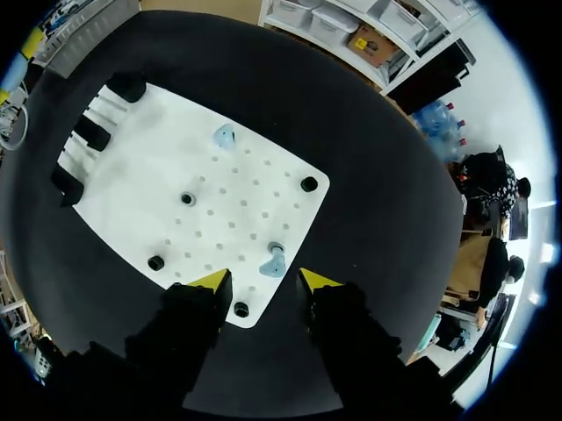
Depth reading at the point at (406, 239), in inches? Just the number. 7.5
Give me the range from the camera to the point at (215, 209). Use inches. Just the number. 5.7
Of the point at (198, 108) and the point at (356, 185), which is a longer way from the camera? point at (356, 185)
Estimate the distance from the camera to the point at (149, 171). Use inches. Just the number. 5.3
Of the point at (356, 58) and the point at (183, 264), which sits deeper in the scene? point at (356, 58)
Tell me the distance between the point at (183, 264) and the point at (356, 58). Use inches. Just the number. 64.3
